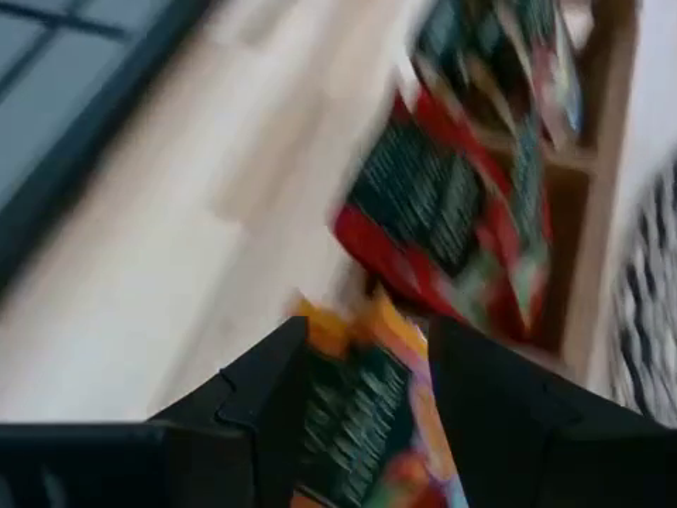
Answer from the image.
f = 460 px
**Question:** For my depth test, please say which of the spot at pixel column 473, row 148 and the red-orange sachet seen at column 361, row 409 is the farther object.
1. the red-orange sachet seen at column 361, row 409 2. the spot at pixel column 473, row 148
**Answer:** 2. the spot at pixel column 473, row 148

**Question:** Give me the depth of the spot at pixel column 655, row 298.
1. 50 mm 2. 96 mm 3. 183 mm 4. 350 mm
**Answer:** 3. 183 mm

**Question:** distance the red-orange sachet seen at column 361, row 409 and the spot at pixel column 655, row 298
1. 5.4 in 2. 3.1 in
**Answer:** 1. 5.4 in

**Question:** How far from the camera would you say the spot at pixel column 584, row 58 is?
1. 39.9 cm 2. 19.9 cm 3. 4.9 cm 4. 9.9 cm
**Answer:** 2. 19.9 cm

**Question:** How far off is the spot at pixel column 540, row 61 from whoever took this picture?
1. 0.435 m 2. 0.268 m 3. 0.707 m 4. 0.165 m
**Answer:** 4. 0.165 m

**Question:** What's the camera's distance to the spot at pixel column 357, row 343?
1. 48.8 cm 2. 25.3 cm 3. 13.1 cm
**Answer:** 3. 13.1 cm

